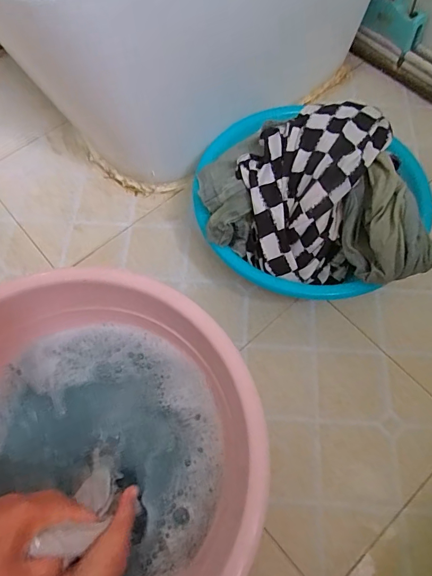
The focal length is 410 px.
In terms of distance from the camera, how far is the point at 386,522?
1.743 feet

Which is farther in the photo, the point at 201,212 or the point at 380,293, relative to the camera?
the point at 380,293

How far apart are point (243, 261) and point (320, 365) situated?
0.198 m

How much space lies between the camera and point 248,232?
578mm

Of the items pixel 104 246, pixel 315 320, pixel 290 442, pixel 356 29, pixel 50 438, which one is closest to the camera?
pixel 50 438

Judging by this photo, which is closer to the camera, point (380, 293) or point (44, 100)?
point (380, 293)

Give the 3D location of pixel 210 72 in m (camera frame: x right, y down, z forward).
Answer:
(-0.008, -0.342, 0.655)

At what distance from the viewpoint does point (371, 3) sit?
82.0 centimetres

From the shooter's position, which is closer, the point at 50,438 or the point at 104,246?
the point at 50,438

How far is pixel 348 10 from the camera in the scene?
2.430 ft

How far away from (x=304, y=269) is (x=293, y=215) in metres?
0.078

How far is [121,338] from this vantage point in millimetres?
558

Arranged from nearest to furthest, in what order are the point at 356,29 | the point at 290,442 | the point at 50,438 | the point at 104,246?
the point at 50,438 < the point at 290,442 < the point at 104,246 < the point at 356,29

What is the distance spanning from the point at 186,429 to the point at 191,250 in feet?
1.033

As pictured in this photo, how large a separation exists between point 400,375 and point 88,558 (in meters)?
0.474

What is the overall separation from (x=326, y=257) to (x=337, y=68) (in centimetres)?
53.7

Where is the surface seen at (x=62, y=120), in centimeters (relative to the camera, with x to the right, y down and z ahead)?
(-32.0, -35.0, 85.9)

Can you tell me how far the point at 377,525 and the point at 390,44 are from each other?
0.872 m

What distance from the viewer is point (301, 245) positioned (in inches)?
21.90

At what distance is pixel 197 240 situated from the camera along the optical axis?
0.722 metres

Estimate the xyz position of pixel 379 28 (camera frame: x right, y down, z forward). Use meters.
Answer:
(0.335, -0.532, 0.844)

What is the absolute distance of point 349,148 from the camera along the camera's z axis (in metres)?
0.519

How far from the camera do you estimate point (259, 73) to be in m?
0.700
